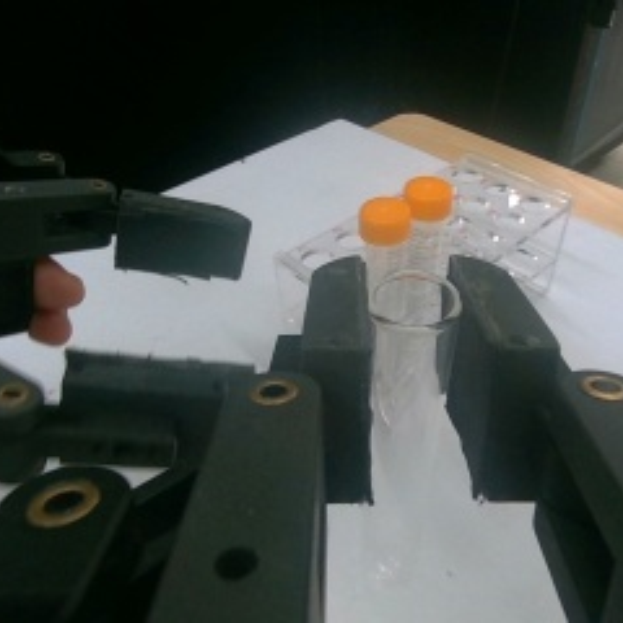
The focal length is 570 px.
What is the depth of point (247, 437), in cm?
6.1
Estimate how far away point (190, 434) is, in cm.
11.3
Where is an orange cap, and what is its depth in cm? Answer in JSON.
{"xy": [388, 214], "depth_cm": 22.4}
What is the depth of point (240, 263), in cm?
18.9
